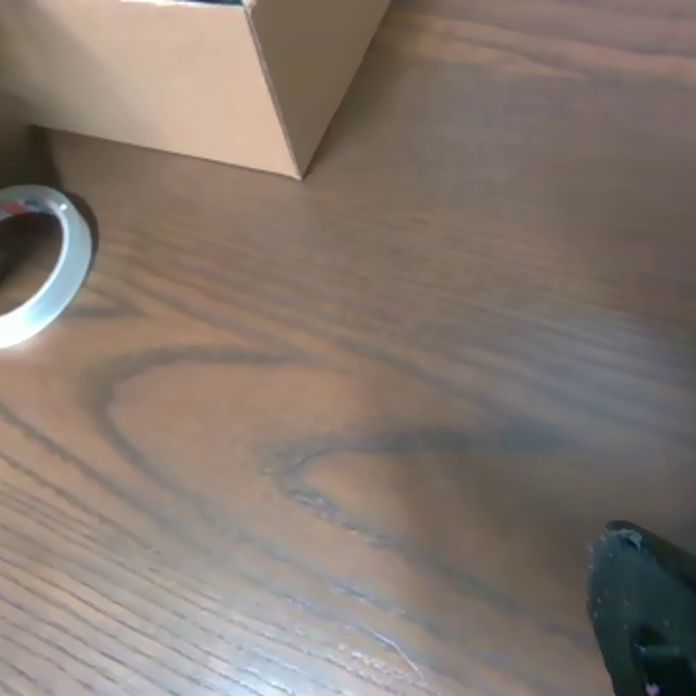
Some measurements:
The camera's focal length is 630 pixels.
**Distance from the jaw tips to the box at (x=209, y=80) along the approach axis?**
0.227 metres

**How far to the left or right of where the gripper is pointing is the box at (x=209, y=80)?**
left: 0.032 metres

